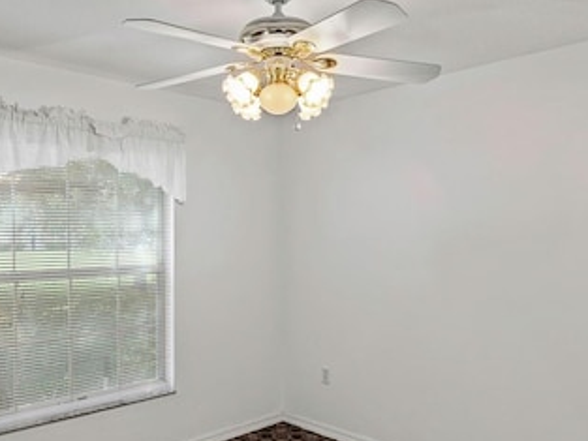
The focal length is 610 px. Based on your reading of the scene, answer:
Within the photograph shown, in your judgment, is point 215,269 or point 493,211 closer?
point 493,211

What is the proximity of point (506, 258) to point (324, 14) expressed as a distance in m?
1.71

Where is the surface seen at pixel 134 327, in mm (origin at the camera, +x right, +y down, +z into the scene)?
(-1024, 687, 3818)

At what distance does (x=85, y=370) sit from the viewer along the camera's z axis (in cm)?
355

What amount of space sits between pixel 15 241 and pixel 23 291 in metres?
0.28

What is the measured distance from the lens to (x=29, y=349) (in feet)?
10.8

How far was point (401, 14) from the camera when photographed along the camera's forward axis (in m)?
1.84

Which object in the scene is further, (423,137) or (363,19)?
(423,137)

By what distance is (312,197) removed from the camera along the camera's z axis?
442cm

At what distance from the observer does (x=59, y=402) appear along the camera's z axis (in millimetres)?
3442

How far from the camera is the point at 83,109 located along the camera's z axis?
11.5 ft

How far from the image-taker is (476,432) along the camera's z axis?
3.52 m

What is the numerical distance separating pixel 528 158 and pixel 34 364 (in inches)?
115

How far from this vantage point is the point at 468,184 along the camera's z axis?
3.59 m

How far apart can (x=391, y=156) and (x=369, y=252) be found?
25.3 inches

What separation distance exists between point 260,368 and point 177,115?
75.5 inches

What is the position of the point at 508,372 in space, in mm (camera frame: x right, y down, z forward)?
(1172, 843, 3394)

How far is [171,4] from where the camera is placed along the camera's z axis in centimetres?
247

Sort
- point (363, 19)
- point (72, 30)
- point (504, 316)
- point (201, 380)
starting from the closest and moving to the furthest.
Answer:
point (363, 19) < point (72, 30) < point (504, 316) < point (201, 380)

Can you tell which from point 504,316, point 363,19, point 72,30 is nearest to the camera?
point 363,19

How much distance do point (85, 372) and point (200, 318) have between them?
85 centimetres

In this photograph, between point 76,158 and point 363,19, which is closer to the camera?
point 363,19

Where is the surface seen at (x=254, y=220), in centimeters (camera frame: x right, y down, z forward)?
(-30, 1, 445)
